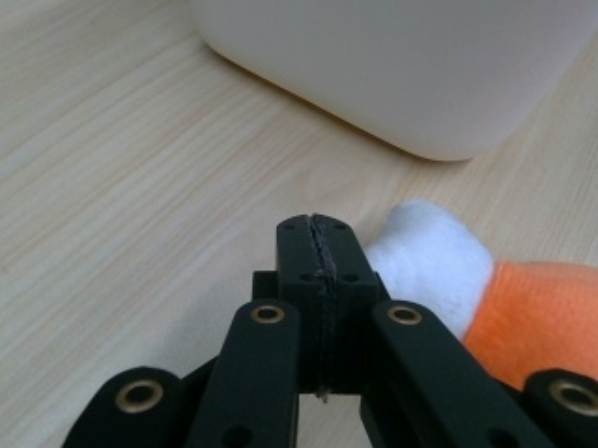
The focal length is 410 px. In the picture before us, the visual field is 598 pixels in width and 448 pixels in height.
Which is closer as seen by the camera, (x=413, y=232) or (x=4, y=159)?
(x=413, y=232)

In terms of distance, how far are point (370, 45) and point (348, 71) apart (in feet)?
0.053

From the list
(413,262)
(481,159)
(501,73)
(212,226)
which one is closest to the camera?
(413,262)

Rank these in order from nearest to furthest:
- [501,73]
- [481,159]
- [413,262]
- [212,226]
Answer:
[413,262] < [501,73] < [212,226] < [481,159]

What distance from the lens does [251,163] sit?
179 mm

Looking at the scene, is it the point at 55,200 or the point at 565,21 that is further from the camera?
the point at 55,200

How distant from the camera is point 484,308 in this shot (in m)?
0.122

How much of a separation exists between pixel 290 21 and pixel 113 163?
9.7cm

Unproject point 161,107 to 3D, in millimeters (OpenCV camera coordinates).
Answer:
(-67, -57, 194)

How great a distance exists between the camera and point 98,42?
0.218 metres

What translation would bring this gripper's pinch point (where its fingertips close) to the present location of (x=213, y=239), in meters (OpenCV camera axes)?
(-0.036, -0.001, 0.044)

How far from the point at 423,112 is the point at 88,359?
5.95 inches

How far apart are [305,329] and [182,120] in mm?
143

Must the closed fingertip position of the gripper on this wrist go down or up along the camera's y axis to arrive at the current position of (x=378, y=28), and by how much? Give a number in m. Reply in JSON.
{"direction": "up", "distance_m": 0.077}

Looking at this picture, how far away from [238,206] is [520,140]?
0.139 meters

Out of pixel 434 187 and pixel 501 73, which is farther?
pixel 434 187

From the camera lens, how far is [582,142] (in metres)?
0.203

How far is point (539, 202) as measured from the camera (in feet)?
0.591

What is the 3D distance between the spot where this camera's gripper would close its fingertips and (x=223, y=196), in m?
0.068

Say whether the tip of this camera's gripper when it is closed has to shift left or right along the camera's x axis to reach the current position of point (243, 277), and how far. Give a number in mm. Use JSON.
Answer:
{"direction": "left", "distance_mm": 23}

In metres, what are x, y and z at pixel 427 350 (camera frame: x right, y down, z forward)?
(0.020, 0.020, 0.064)

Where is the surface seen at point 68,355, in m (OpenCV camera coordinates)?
(-0.077, 0.044, 0.130)

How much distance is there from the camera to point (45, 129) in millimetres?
182

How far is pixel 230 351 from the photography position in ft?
0.205

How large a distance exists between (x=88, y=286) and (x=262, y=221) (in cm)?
7.0

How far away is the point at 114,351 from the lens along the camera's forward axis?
13.2cm

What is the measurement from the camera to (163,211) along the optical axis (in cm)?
16.3
